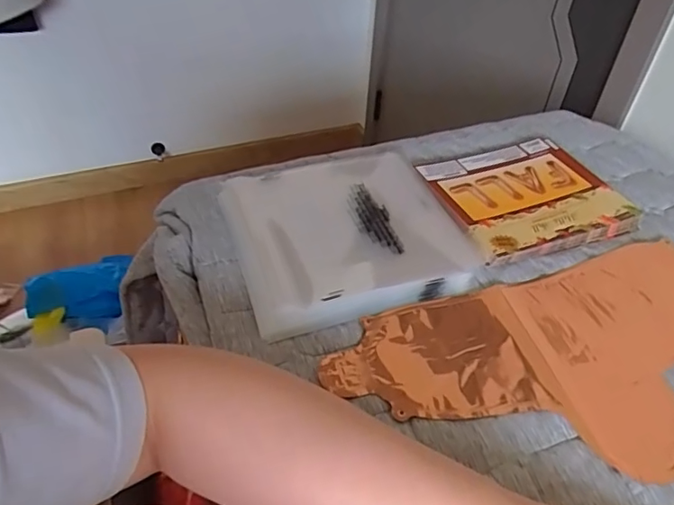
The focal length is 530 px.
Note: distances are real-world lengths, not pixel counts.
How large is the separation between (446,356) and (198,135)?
143.4 cm

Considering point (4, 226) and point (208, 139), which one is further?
point (208, 139)

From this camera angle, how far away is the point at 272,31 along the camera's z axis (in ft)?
4.16

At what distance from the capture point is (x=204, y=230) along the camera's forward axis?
54.7 centimetres

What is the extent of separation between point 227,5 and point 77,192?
76.7 cm

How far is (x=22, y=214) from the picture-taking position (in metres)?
1.50

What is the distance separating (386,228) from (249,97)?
3.779 feet

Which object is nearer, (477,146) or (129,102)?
(477,146)

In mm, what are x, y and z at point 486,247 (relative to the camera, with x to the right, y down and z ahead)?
(151, -5, 533)

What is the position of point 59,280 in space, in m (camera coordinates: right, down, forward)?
(-0.665, 0.067, 1.283)

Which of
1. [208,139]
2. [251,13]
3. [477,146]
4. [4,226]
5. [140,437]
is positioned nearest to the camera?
[140,437]

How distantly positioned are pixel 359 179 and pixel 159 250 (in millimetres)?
222

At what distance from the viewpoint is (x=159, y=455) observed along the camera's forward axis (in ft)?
1.14

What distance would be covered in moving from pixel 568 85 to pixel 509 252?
70.0 centimetres

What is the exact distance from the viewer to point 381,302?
0.48 metres

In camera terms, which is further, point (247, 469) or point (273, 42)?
point (273, 42)

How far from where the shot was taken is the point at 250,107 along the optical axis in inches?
63.60

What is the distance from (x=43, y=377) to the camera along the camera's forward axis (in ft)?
1.01

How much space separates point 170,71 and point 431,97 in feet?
3.13

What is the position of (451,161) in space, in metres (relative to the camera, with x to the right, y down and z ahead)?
(0.137, -0.109, 0.630)

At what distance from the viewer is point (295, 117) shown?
5.690ft

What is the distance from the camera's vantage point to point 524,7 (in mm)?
1625

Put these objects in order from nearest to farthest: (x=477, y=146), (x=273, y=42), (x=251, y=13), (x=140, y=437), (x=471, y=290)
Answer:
(x=140, y=437) → (x=471, y=290) → (x=477, y=146) → (x=251, y=13) → (x=273, y=42)
